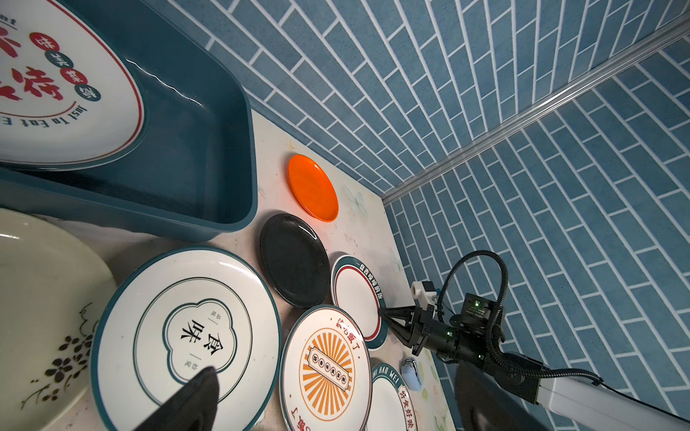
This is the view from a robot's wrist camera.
On which side, left or right, of the fingers is the red-character plate near (73, 119)?
left
Relative to my gripper, is the teal-rimmed white plate near (355, 289) on the left or the right?
right
Please estimate the fingertips' distance from the cream plate near (188, 316).
21.5 centimetres
tcp to the teal-rimmed white plate near (355, 289) along the approach axis, how far
34.5 centimetres
In gripper coordinates, how is the dark teal plastic bin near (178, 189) offset from the fingertips?
left by 18.5 centimetres / up by 0.4 centimetres / forward by 22.3 centimetres
Given the gripper's current pointing direction, how far ahead of the fingertips is the black plate near (293, 256)?
28.1 centimetres
Looking at this frame, should the TCP go left to align with the black plate near (293, 256)? Answer yes or no.
yes
how far ahead along the gripper direction is the red-character plate near (73, 119)
18.7 centimetres
